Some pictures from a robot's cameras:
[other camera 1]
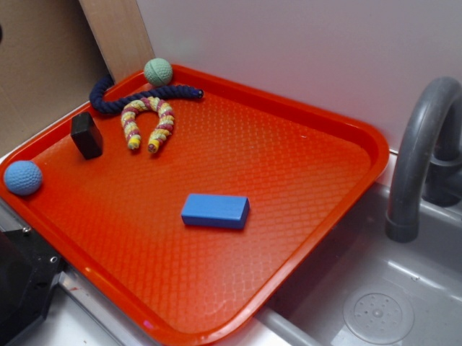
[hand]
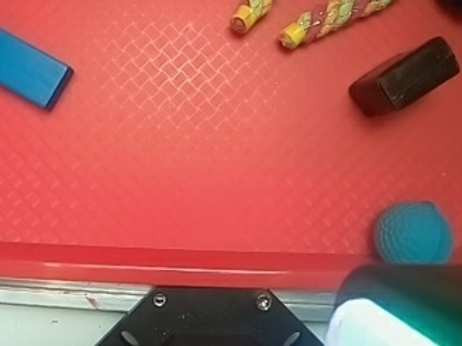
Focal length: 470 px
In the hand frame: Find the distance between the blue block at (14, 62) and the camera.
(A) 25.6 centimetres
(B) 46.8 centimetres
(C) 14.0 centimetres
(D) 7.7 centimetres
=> (A)
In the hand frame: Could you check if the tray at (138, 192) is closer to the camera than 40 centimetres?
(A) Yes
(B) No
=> (A)
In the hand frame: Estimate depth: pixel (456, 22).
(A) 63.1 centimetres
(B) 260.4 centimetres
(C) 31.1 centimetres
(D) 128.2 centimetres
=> (C)
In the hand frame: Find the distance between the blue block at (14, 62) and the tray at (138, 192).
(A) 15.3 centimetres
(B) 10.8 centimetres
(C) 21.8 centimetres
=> (B)
